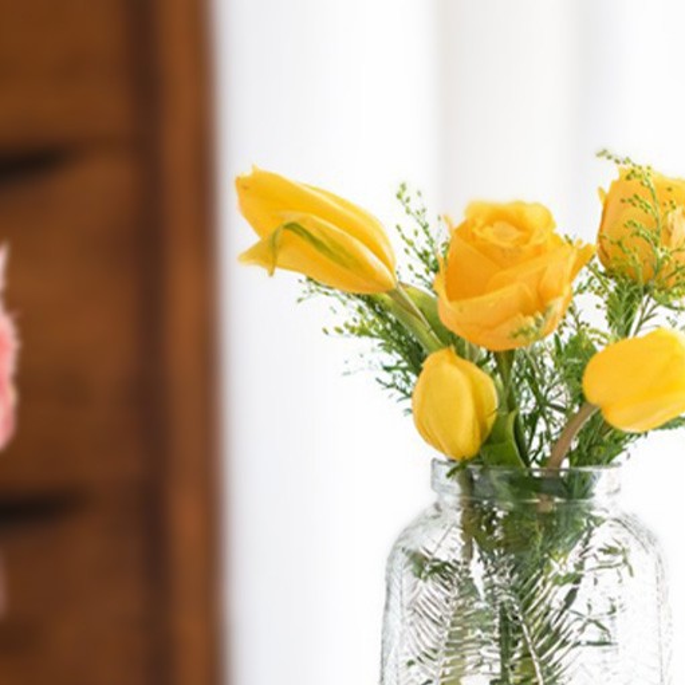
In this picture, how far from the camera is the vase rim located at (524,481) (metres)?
~1.132 m.

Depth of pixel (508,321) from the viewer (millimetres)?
~1098 mm.

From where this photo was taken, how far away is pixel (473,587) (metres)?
~1.137 m.

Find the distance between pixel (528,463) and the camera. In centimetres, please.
~115.2 cm.

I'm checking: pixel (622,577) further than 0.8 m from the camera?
Yes.

